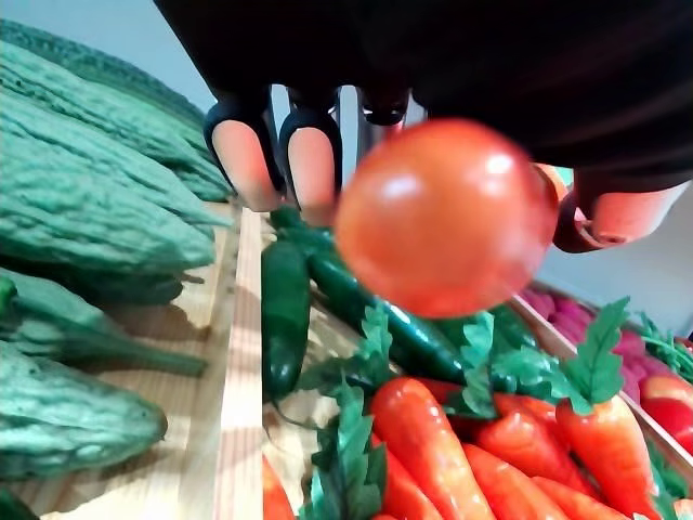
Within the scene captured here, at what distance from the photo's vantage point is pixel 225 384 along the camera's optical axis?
14.2cm

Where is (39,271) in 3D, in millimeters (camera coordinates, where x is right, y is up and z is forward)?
(-155, 0, 159)

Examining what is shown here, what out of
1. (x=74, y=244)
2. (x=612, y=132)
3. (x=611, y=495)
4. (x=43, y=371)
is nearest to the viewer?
(x=612, y=132)

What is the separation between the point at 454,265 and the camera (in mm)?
84

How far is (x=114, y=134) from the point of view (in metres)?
0.25

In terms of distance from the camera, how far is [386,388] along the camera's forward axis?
0.20m

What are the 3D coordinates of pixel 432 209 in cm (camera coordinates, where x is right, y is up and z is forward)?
(1.8, 1.5, 7.8)

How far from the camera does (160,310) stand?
226 mm

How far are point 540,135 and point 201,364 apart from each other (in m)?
0.20

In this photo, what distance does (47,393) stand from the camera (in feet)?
0.38

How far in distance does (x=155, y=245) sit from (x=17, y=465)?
0.10 m

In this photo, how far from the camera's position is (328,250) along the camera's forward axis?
13.08 inches

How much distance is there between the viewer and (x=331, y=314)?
1.021 ft

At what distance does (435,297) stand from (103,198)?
0.15m

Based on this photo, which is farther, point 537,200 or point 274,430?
point 274,430

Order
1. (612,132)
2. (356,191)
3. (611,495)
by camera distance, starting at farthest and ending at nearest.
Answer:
1. (611,495)
2. (356,191)
3. (612,132)

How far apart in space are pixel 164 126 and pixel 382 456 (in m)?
0.30

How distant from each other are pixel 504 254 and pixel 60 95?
32.1cm

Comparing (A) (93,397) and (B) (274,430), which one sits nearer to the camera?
(A) (93,397)

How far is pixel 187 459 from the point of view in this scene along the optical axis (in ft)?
0.49

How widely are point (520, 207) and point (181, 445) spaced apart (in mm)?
182

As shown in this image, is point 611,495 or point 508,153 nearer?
point 508,153

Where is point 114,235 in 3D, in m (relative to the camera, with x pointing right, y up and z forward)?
(-0.109, 0.016, 0.147)
